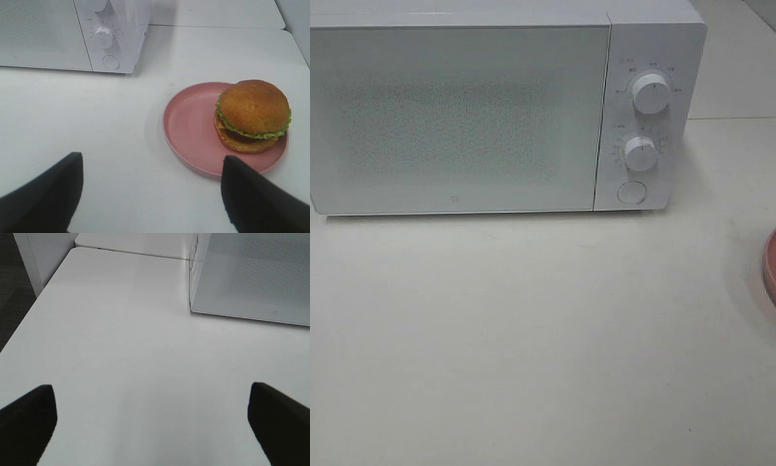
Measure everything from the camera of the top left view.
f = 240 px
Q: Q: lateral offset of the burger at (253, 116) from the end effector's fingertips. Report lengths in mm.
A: Just about 145 mm to the right.
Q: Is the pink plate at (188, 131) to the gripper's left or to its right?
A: Right, I think.
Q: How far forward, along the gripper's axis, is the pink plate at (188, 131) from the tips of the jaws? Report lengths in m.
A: The pink plate at (188, 131): 0.283 m.
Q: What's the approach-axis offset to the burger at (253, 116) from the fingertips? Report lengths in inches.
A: 8.5 in ahead.
